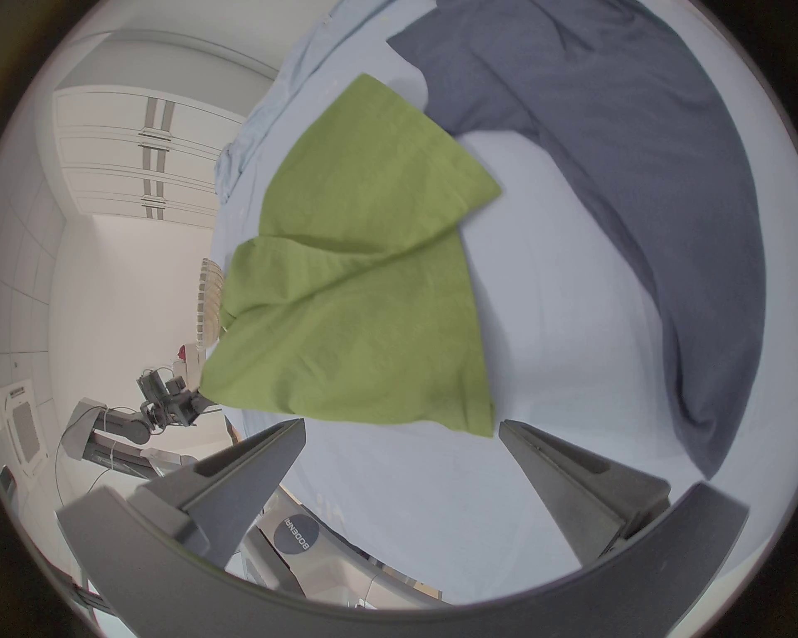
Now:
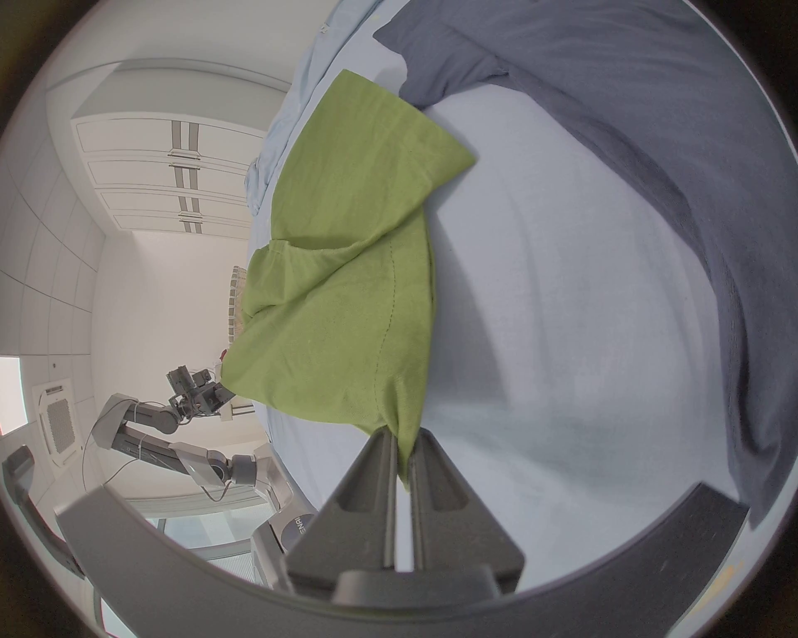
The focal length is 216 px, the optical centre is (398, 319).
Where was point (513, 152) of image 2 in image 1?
[534, 193]
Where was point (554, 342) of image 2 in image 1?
[558, 346]
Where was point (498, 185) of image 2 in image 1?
[520, 219]
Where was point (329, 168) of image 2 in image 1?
[338, 169]
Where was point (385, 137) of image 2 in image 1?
[409, 150]
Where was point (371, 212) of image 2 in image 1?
[393, 222]
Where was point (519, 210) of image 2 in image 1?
[536, 244]
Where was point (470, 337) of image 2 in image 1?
[491, 341]
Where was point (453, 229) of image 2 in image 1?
[478, 251]
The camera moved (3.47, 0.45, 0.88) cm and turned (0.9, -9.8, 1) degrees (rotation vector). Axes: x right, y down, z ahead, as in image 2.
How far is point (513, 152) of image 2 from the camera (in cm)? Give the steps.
Match in image 1: (534, 193)
Lens distortion: too large to triangulate
Depth ≈ 6.7 cm
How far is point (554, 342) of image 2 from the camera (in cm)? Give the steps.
Match in image 1: (558, 346)
Lens distortion: too large to triangulate
Depth ≈ 6.1 cm
